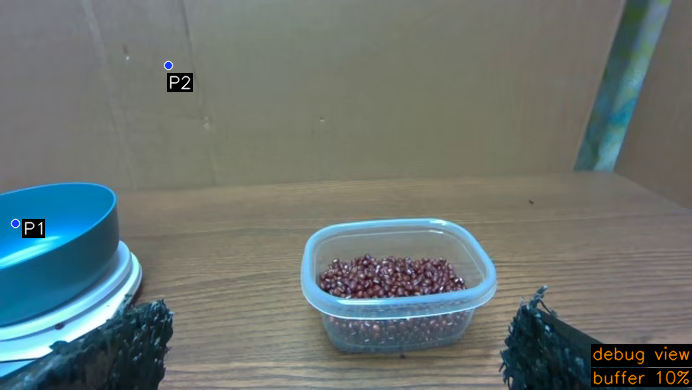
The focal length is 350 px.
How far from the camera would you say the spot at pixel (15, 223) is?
36.9 cm
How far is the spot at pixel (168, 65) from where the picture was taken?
53.8 cm
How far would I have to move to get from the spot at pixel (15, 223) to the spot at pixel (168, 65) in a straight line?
29.5 cm
